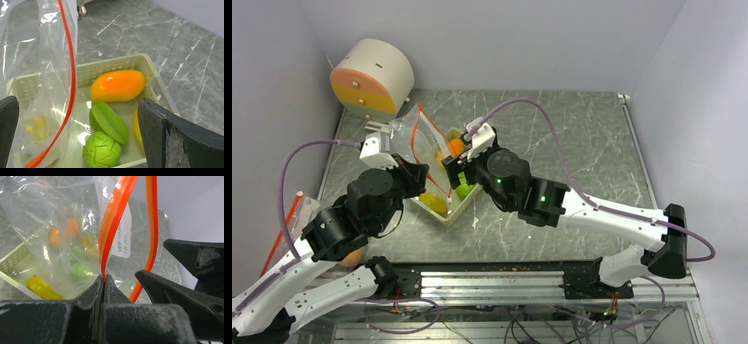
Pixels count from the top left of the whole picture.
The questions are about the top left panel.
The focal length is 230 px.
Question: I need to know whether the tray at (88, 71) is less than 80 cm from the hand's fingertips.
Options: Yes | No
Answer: Yes

